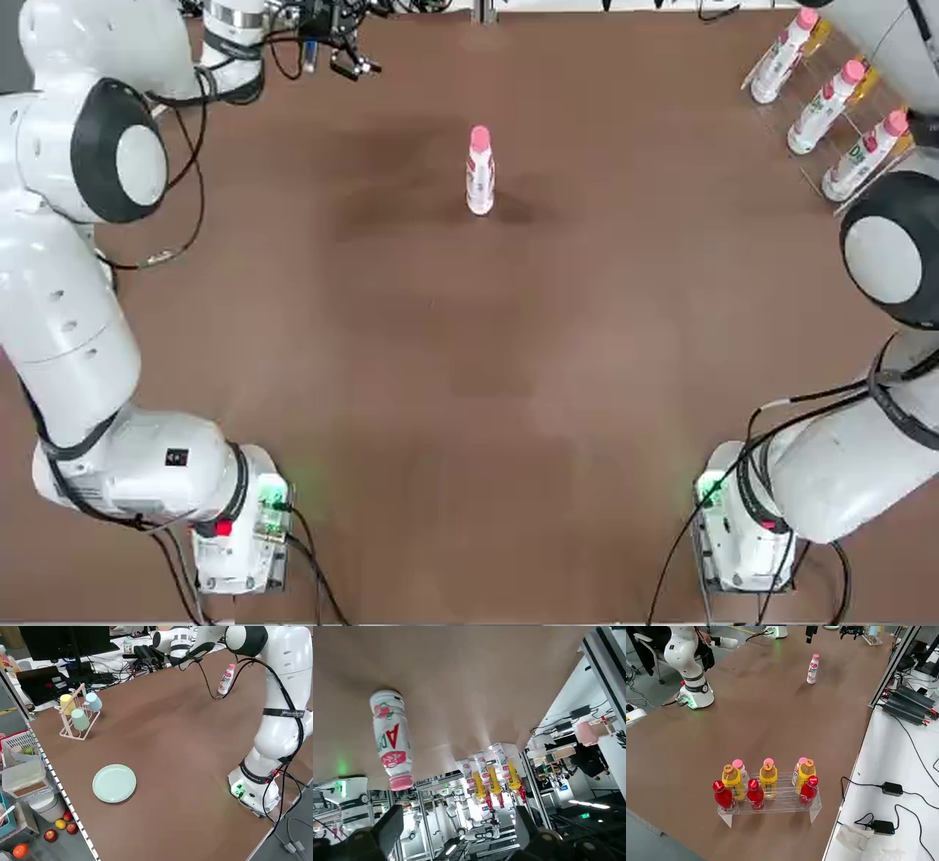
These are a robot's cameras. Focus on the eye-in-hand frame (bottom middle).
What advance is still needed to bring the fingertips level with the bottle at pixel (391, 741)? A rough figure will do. 20 centimeters
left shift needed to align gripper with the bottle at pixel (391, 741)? Yes
